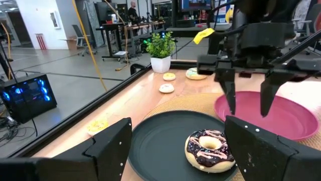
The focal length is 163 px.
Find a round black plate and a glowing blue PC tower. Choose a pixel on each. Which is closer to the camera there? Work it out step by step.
Round black plate: pixel (160, 146), depth ≈ 30.3 cm
Glowing blue PC tower: pixel (27, 95), depth ≈ 211.2 cm
Comparison: 30.3 < 211.2
Closer: round black plate
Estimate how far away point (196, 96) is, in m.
0.496
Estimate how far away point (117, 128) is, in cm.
8.5
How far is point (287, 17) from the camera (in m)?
0.234
